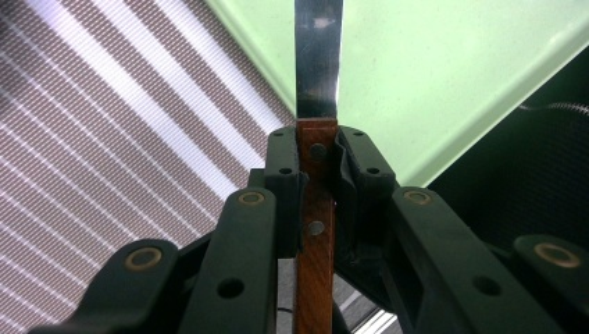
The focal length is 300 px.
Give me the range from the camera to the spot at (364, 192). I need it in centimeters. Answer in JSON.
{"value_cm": 7.9}
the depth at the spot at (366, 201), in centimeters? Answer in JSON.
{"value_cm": 7.9}
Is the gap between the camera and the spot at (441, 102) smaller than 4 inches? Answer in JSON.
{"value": false}
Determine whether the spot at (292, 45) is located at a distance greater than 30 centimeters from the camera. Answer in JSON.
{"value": false}
